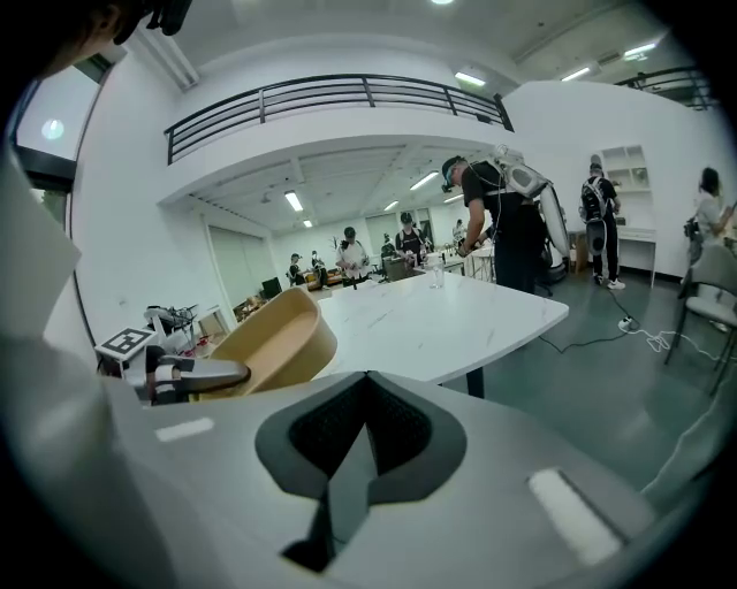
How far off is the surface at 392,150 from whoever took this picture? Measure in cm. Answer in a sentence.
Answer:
From the viewpoint of this photo, the surface at 392,150 is 270 cm away.
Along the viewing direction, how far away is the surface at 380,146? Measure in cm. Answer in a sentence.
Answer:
The surface at 380,146 appears at a camera distance of 253 cm.
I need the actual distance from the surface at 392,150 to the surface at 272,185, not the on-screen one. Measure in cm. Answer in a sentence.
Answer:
From the surface at 392,150 to the surface at 272,185 it is 243 cm.
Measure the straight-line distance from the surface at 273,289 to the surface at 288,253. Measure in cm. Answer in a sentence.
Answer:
As the crow flies, the surface at 273,289 to the surface at 288,253 is 115 cm.
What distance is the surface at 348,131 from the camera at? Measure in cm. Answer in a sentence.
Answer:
Along the camera's viewing axis, the surface at 348,131 is 178 cm out.
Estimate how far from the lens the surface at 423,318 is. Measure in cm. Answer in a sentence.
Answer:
The surface at 423,318 has a depth from the camera of 46 cm.
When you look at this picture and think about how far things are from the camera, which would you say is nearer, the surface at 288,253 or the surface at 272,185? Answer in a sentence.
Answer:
Measured from the camera, the closer of the surface at 288,253 and the surface at 272,185 is the surface at 272,185.
